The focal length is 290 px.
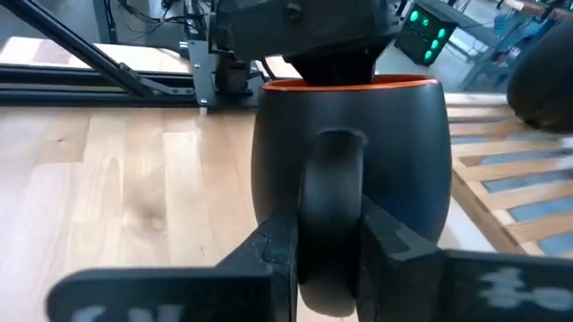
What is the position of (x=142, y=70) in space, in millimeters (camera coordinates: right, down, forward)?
(-235, -148, 473)

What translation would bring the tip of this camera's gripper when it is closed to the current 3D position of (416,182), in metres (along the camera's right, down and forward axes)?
(0.039, -0.010, 0.001)

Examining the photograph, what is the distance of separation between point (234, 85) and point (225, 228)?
23.5cm

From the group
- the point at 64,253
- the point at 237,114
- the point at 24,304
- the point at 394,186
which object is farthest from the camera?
the point at 237,114

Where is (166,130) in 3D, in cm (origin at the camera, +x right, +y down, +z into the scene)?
(-17.5, -4.4, 42.1)

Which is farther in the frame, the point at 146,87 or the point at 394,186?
the point at 146,87

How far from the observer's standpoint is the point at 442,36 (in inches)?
92.79

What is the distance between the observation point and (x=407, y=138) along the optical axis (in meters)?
0.11

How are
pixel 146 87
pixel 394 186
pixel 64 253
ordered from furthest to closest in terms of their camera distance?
pixel 146 87 → pixel 64 253 → pixel 394 186

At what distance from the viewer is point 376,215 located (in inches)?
3.38

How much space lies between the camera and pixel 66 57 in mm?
466

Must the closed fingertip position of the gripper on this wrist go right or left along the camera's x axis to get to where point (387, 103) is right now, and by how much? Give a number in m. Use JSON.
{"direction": "right", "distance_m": 0.026}

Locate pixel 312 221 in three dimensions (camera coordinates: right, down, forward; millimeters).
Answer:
(7, 17, 83)

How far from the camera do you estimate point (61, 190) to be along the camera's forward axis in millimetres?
318

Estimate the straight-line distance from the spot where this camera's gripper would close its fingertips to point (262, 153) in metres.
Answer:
0.04

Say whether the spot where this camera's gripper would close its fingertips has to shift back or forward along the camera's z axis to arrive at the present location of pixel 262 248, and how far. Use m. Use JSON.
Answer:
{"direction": "back", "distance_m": 0.043}

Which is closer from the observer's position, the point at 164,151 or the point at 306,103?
the point at 306,103

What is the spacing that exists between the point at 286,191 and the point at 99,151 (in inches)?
13.51

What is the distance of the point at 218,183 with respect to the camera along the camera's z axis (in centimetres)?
37.7

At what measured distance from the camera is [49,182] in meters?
0.32

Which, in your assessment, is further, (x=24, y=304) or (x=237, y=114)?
(x=237, y=114)

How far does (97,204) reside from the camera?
316 millimetres

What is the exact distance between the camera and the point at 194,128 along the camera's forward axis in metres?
0.44

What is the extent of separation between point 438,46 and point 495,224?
260.1 cm

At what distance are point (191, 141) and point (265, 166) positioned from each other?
31.9 cm

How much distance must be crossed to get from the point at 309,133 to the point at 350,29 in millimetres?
52

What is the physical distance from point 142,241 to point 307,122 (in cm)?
26.5
